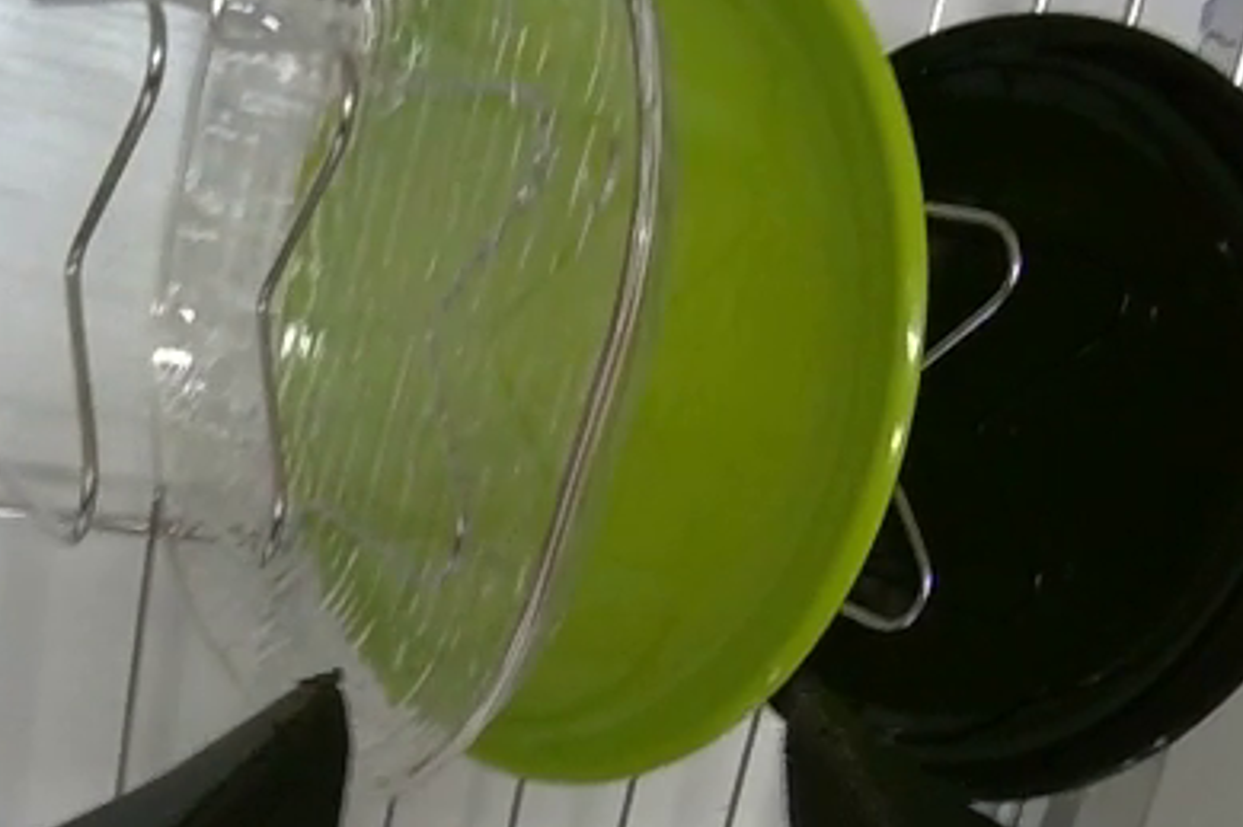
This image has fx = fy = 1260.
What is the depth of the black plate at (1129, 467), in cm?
21.5
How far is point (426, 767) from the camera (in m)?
0.173
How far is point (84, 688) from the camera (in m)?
0.280
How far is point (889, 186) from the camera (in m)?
0.162
